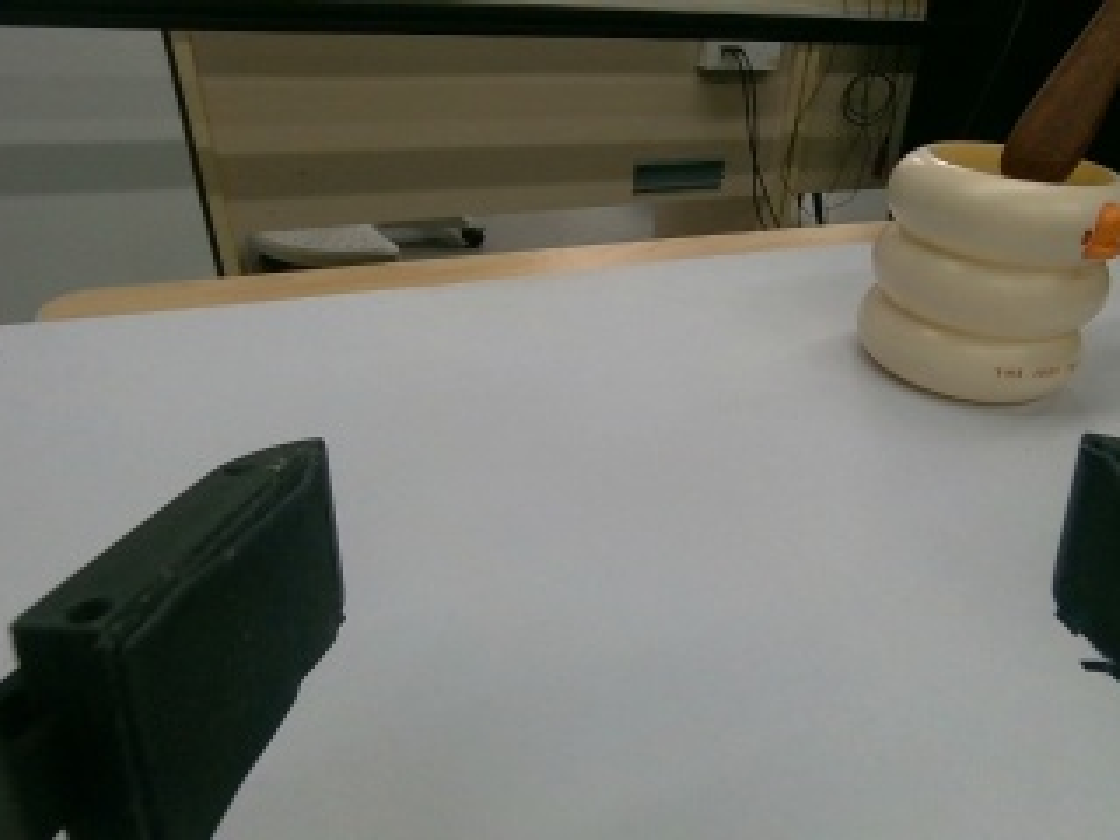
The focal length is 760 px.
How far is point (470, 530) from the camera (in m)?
0.25
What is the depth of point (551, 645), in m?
0.21
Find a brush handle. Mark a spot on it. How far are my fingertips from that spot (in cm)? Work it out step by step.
Where the fingertips would meet: pixel (681, 471), depth ~ 11.4 cm
Brush handle: pixel (1062, 117), depth ~ 32.2 cm
Forward = object depth - fingertip depth = 32.2 - 11.4 = 20.8 cm
Right of the fingertips ~ 18.0 cm
Down from the fingertips ~ -13.7 cm
Distance = sqrt(forward**2 + right**2 + down**2) = sqrt(20.8**2 + 18.0**2 + (-13.7)**2) = 30.7 cm
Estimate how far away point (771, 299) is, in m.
0.44
